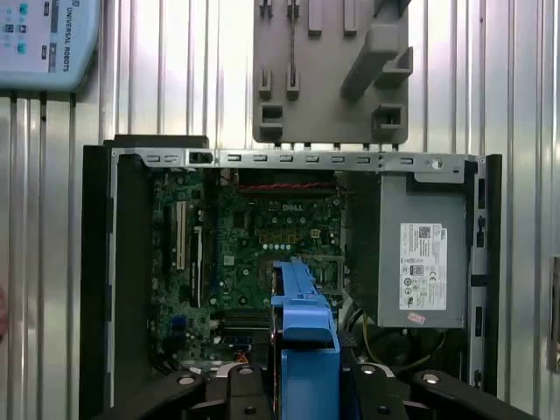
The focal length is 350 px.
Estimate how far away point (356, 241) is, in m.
0.399
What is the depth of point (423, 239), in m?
0.312
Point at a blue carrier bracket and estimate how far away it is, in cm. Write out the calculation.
Location: (310, 354)
Edge pixels: (283, 341), (337, 337)
Apparent size = sqrt((337 - 283)^2 + (341 - 337)^2) = 54 px
Physical size ≈ 2.1 cm
Depth = focal length * physical size / apparent size = 350 * 2.1 / 54 = 13.6 cm
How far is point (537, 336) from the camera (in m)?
0.472
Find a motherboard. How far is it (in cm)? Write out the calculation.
Location: (222, 229)
Edge pixels: (153, 268), (343, 275)
Apparent size = sqrt((343 - 153)^2 + (275 - 268)^2) = 190 px
Physical size ≈ 24.5 cm
Depth = focal length * physical size / apparent size = 350 * 24.5 / 190 = 45.1 cm
